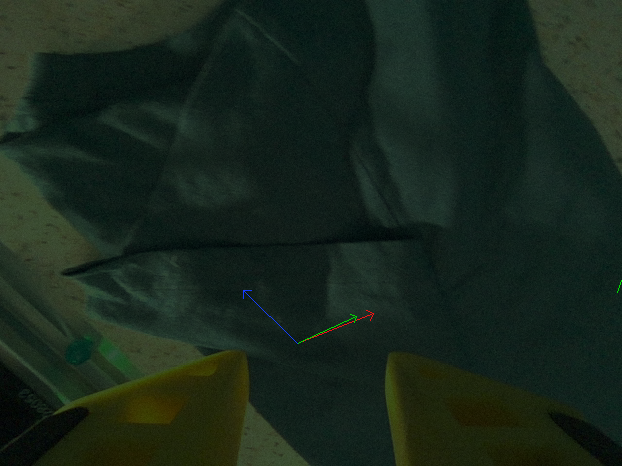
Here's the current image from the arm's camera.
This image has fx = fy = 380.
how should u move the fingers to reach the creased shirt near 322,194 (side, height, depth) Right 0.2 cm, up 1.0 cm, forward 9.4 cm.
